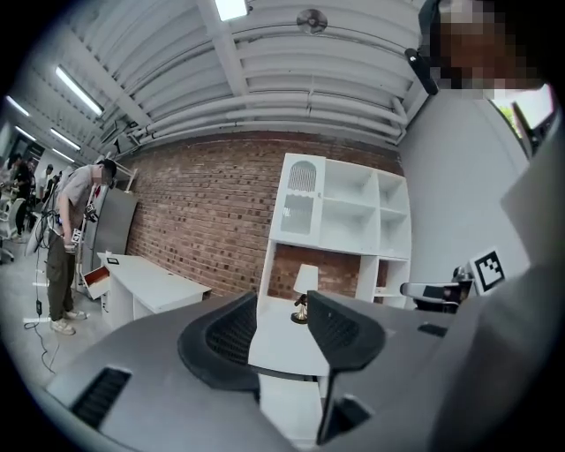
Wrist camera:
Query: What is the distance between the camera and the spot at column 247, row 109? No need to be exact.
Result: 1.19 meters.
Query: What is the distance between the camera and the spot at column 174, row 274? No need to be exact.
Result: 1.11 meters.
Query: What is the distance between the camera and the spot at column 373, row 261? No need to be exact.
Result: 0.77 meters.
